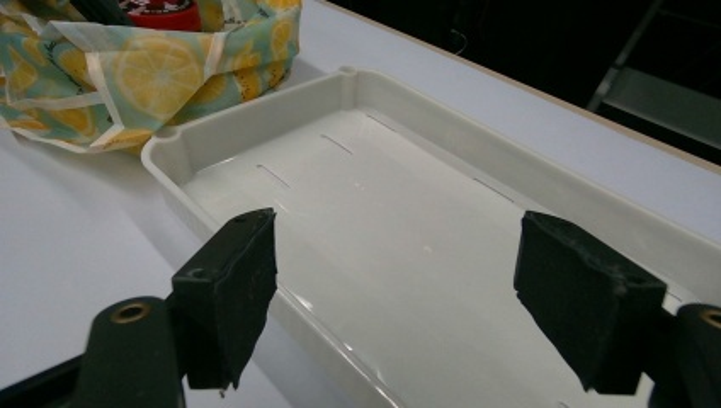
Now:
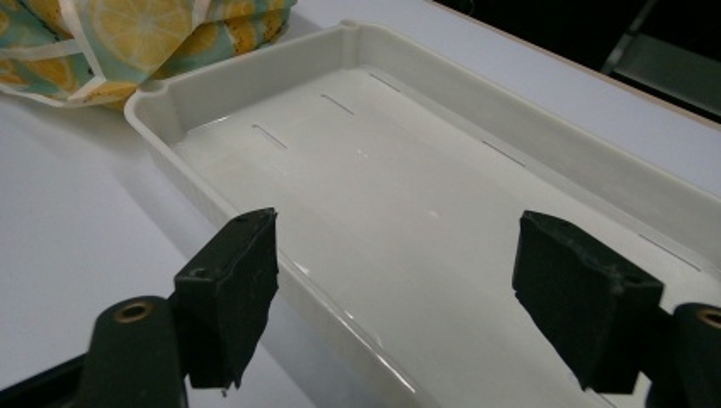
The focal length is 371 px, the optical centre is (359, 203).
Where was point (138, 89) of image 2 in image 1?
[154, 135]
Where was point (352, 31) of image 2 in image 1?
[350, 76]
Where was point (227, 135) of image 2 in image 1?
[233, 175]
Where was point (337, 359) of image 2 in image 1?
[338, 390]
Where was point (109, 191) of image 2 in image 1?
[123, 230]
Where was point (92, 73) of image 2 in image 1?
[112, 121]
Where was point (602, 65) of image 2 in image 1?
[590, 99]
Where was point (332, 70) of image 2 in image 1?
[332, 112]
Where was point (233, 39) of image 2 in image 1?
[241, 88]
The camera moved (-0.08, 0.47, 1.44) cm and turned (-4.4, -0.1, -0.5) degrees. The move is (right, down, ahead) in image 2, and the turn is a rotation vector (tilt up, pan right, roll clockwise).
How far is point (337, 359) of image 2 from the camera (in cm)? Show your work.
In image 1: (338, 390)
Lens distortion: small
Without the rotation = (338, 390) rotated by (4.4, 0.1, 0.5) degrees = (338, 355)
Parallax in y = 355 - 359 = -4 px, too small to triangulate
Depth by eye ≈ 16.0 cm
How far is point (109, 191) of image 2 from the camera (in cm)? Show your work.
In image 1: (123, 230)
Lens distortion: small
Without the rotation = (123, 230) rotated by (4.4, 0.1, 0.5) degrees = (124, 199)
Parallax in x = 124 - 109 = 15 px
Pixels from centre = 124 - 359 = -235 px
Depth = (focal length · move right - pixels from centre · move ahead) / parallax = (371 · (-0.08) - (-235) · 1.44) / 15 = (-29.68 - (-338.4)) / 15 = 308.72 / 15 = 20.6 cm
